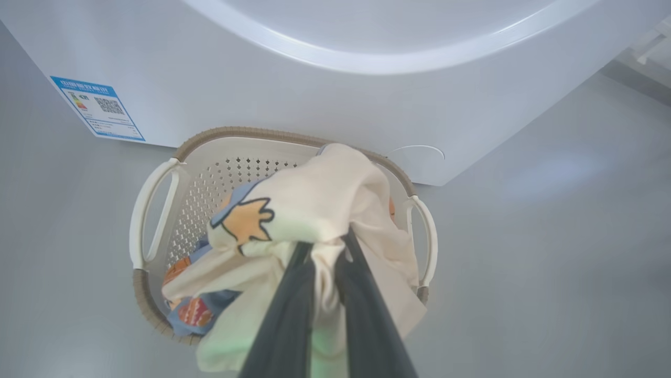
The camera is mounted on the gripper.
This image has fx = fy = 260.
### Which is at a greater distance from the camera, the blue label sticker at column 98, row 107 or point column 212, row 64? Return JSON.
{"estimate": "blue label sticker at column 98, row 107"}

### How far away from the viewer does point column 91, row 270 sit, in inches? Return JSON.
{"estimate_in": 12.1}

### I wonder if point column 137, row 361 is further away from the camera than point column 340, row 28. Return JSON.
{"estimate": true}

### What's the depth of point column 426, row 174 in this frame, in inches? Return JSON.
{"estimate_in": 18.1}

